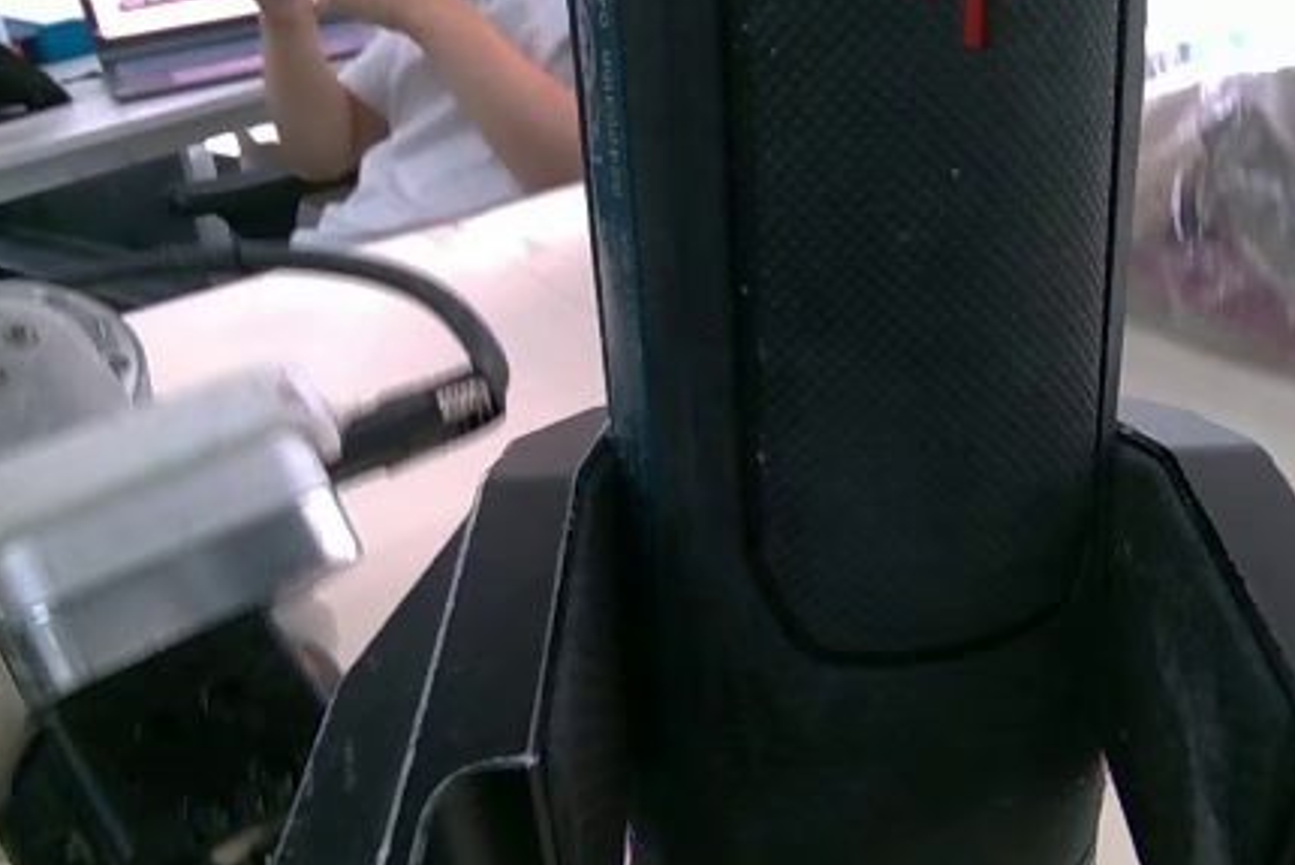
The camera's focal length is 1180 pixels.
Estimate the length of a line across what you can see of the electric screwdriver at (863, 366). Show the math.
Physical size ≈ 3.3 cm
Opposite edges: (606, 366), (1115, 366)
Size in the image = 1115 − 606 = 509 px
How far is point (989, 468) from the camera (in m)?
0.073
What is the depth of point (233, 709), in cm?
16.0
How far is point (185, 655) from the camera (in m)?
0.158
